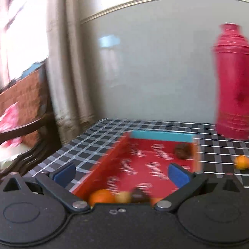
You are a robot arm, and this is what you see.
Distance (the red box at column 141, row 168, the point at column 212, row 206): 10.4 in
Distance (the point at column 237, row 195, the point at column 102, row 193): 7.6 in
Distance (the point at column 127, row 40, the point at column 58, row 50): 12.4 in
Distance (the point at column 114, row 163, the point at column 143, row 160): 3.0 in
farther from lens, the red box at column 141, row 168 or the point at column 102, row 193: the red box at column 141, row 168
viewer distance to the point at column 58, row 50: 21.2 in
